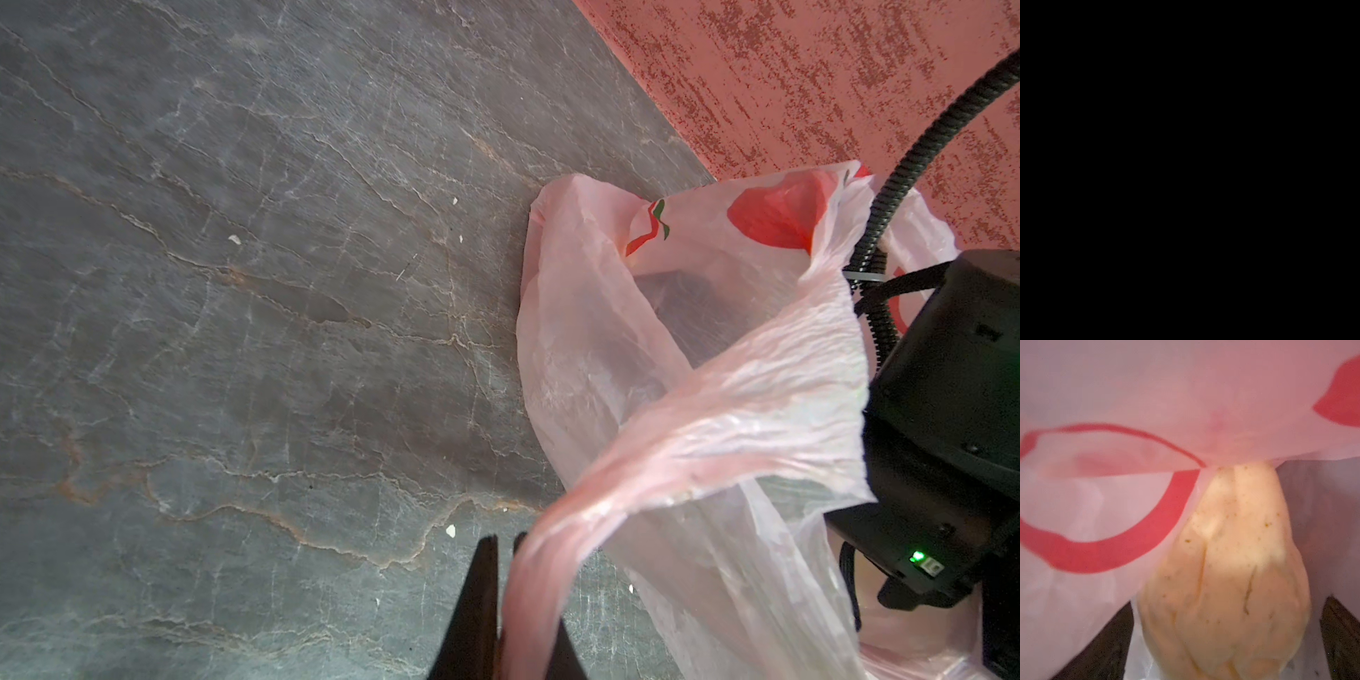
> How far above or below the gripper's pointing line does the beige lumpy fruit near (x=1227, y=566) sit in the in-hand camera?
up by 0.01 m
> What depth does the camera see the beige lumpy fruit near (x=1227, y=566) at?
A. 0.10 m B. 0.06 m
A
